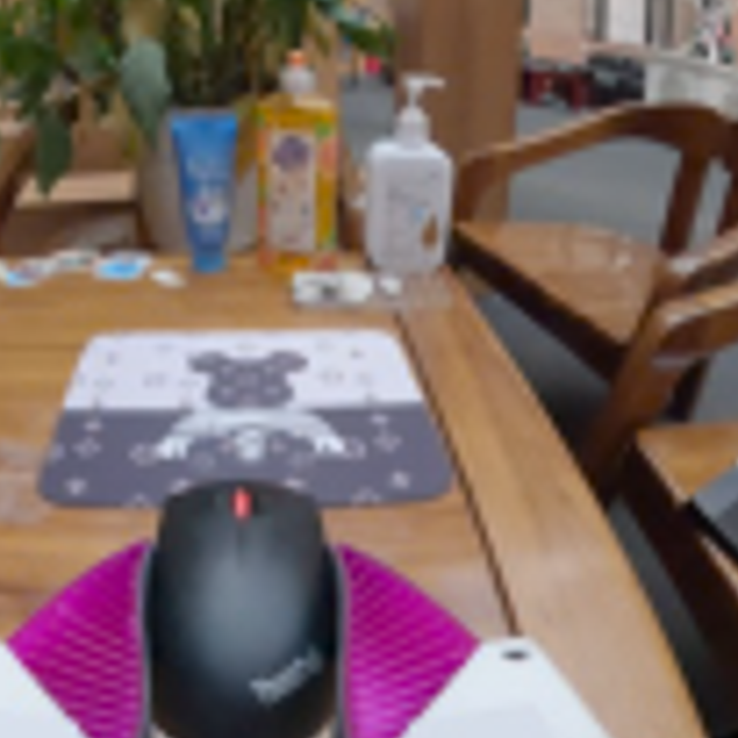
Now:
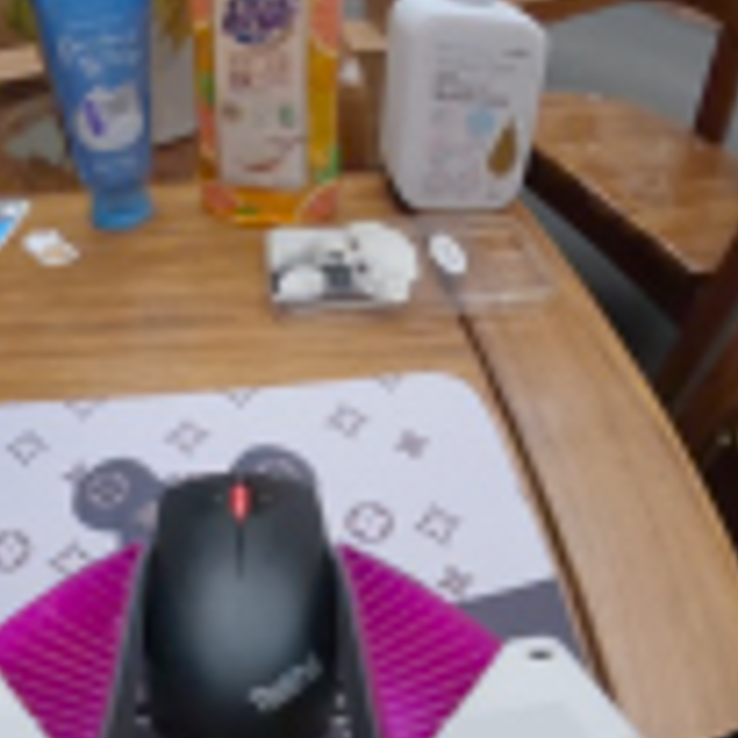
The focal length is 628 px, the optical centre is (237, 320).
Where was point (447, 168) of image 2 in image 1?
[396, 243]
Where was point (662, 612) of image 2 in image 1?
[486, 422]
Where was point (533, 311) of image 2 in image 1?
[437, 312]
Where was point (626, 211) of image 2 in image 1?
[573, 302]
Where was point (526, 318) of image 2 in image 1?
[432, 315]
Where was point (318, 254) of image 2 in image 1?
[319, 283]
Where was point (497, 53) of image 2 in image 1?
[422, 175]
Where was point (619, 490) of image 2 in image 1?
[468, 378]
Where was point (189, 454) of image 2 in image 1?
[246, 352]
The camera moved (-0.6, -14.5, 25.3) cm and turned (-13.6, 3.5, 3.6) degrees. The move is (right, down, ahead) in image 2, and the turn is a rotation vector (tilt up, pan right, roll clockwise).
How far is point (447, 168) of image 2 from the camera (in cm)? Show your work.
Same point in image 1: (396, 243)
Lens distortion: too large to triangulate
Estimated depth ≈ 34.4 cm
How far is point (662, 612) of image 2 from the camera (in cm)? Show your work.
Same point in image 1: (486, 422)
Lens distortion: too large to triangulate
Estimated depth ≈ 16.9 cm
